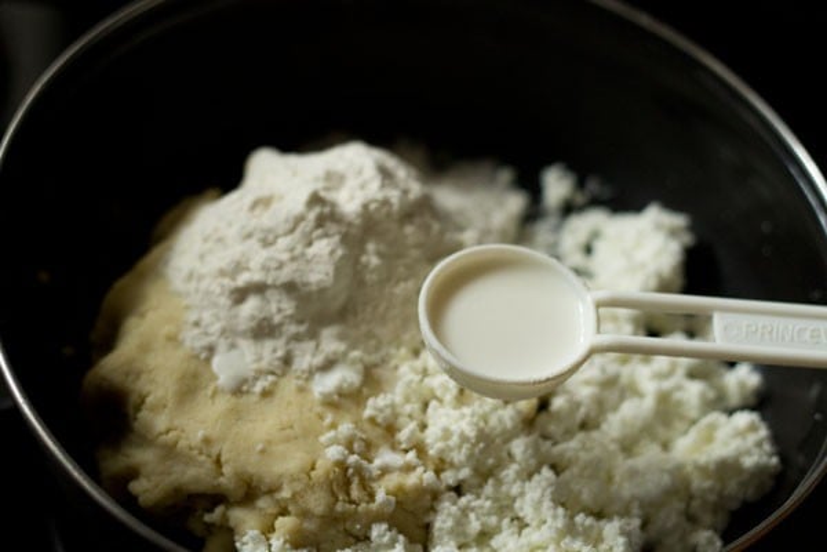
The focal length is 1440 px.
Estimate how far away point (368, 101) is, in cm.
48.7
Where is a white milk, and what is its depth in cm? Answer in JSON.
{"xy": [507, 318], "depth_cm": 39.3}
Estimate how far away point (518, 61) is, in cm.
47.7
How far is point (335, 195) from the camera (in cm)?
41.8
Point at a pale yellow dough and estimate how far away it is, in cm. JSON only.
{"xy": [226, 435], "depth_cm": 38.7}
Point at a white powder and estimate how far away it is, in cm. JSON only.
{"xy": [324, 261], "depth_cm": 40.2}
